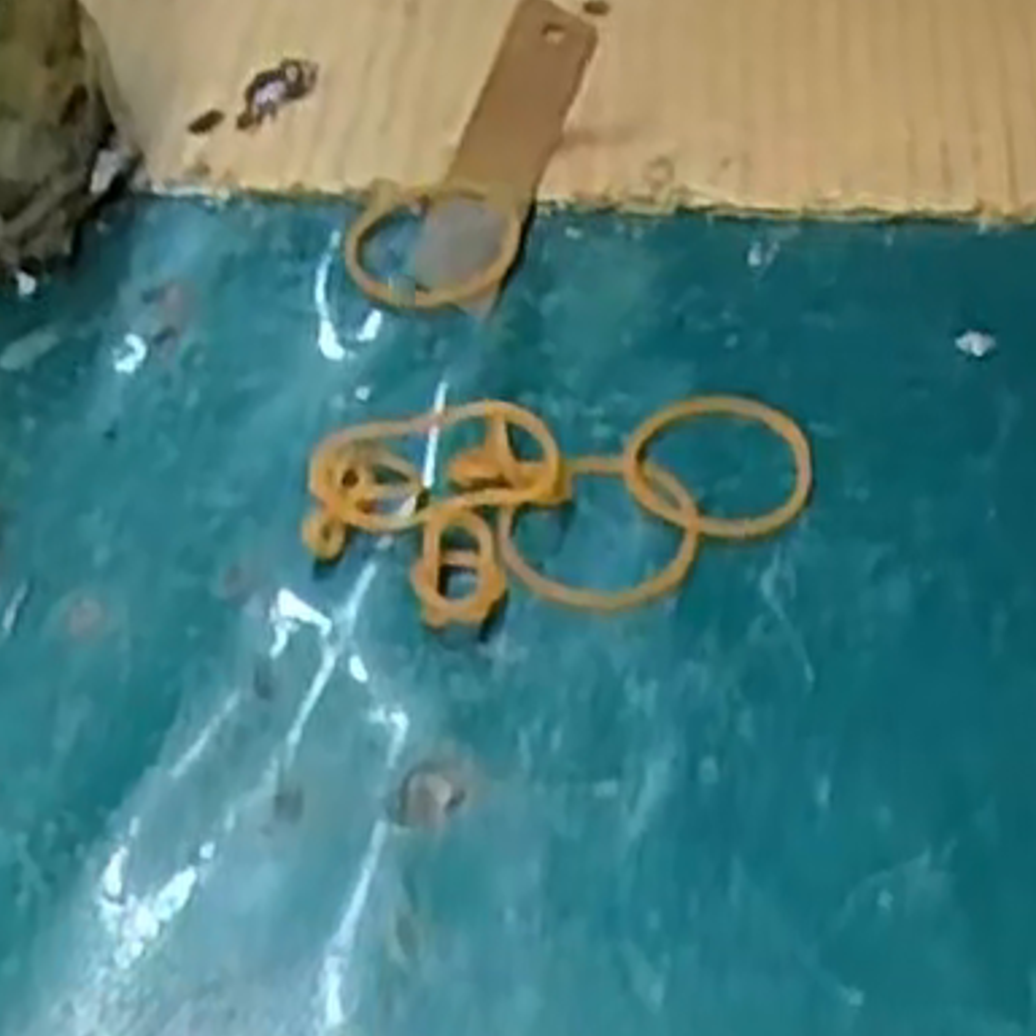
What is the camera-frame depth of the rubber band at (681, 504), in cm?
32.4
